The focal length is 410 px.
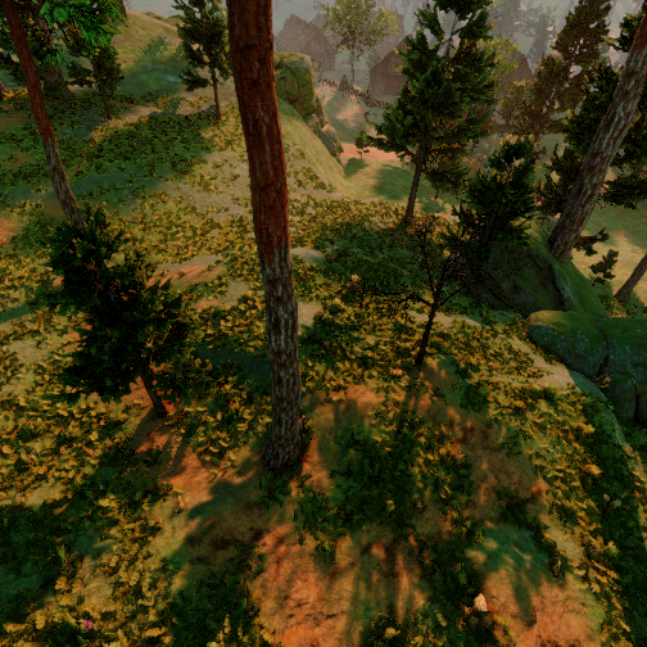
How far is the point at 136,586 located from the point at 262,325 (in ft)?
24.3

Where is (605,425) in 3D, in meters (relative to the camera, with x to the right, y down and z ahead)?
(9.05, 3.27, 12.67)

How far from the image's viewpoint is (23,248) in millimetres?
20722

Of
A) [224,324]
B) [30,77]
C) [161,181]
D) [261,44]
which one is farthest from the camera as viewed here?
[161,181]

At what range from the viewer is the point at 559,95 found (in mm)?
48472

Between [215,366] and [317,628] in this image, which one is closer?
[317,628]

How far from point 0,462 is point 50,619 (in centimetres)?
553

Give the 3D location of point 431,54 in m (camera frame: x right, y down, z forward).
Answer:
(7.27, -17.89, 26.81)

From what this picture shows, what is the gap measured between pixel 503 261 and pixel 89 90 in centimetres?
3289

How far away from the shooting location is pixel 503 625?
25.0ft

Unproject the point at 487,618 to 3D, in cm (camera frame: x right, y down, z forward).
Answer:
(292, 522, 716)

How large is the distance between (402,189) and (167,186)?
85.9 ft

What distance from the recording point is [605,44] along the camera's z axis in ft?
236

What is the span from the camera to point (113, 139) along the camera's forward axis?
1035 inches

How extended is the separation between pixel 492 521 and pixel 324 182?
3227cm

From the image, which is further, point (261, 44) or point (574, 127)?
point (574, 127)

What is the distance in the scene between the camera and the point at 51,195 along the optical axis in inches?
898

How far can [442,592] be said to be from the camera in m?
8.03

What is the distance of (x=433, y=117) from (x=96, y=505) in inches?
1066

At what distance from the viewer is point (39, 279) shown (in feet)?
63.7

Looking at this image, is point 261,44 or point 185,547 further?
point 185,547

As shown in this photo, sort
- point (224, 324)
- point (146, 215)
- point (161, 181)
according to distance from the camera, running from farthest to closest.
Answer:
1. point (161, 181)
2. point (146, 215)
3. point (224, 324)

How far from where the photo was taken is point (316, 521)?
9.03 m
